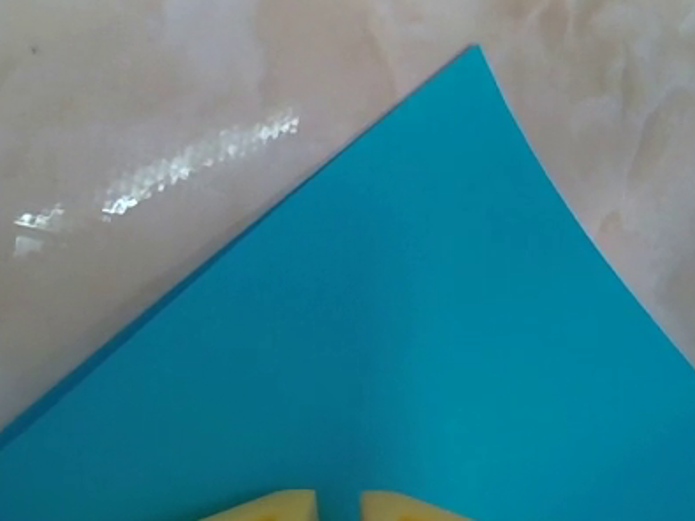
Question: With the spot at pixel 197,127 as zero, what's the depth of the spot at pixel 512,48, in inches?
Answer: Roughly 1.2 inches.

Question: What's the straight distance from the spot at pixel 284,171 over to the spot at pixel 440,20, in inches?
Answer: Roughly 1.5 inches.

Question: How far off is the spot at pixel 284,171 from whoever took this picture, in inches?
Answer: Roughly 3.6 inches.

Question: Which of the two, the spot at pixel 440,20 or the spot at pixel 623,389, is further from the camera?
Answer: The spot at pixel 623,389.

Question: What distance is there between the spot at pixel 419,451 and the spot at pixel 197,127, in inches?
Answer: Roughly 2.2 inches.

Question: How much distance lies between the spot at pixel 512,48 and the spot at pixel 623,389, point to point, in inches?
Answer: Roughly 2.7 inches.

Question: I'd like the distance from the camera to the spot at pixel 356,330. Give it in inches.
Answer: Roughly 3.8 inches.

